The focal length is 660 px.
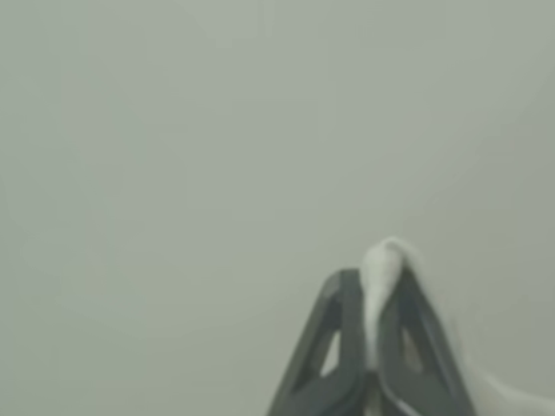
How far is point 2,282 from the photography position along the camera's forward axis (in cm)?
54.4

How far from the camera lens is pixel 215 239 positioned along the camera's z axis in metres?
0.552

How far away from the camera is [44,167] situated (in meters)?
0.557

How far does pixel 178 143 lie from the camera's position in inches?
22.26

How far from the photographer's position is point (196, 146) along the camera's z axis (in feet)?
1.856

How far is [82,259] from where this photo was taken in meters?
0.543

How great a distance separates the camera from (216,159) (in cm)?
56.5
